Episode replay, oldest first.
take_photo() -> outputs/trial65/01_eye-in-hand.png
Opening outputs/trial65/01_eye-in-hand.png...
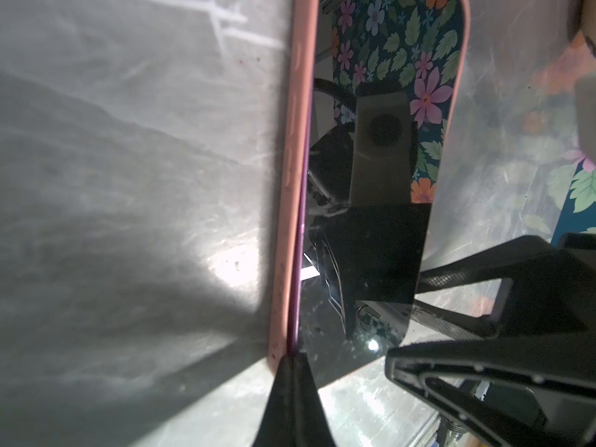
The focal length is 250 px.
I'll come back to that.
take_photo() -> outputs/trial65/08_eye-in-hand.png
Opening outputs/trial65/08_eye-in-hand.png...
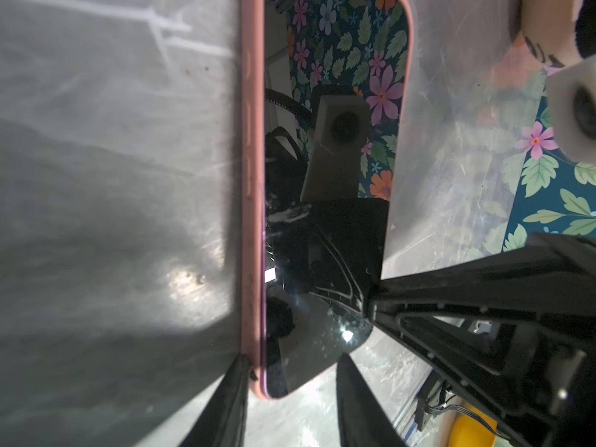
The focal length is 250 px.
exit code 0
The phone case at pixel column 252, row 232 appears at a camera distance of 8.4 cm.
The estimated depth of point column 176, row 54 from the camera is 6.2 cm.
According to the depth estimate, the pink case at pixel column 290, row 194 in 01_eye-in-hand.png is 8.0 cm from the camera.
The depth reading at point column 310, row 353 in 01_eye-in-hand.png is 11.2 cm.
